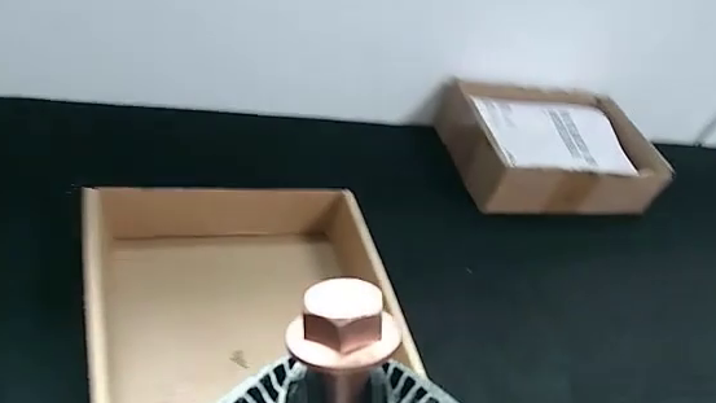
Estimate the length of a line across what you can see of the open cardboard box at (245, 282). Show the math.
Physical size: about 17.0 cm
Edges: (87, 341), (369, 236)
Size in pixels = sqrt((369 - 87)^2 + (341 - 236)^2) = 301 px
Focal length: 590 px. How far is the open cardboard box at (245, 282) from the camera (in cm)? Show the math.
Distance = focal length * physical size / size in pixels = 590 * 17.0 / 301 = 33.3 cm
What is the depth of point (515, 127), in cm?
54.8
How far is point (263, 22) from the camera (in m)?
0.44
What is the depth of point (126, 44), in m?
0.41
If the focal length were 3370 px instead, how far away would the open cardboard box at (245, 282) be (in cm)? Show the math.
Distance = focal length * physical size / size in pixels = 3370 * 17.0 / 301 = 190.3 cm
